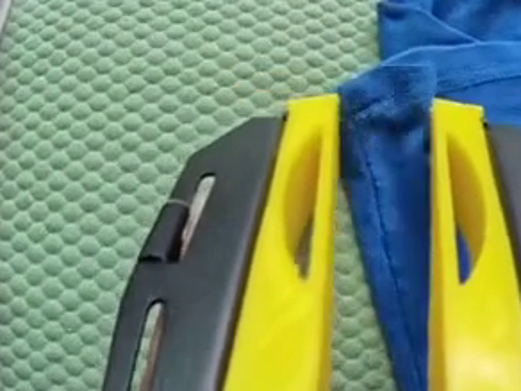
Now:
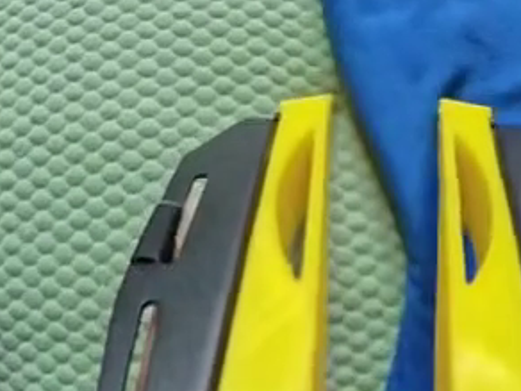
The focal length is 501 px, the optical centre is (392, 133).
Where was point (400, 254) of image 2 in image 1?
out of view
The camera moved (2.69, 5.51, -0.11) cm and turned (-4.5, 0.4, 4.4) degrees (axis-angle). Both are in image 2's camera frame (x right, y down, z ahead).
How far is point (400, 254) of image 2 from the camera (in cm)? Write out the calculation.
In image 1: out of view, so can't triangulate
Estimated depth ≈ 16.3 cm
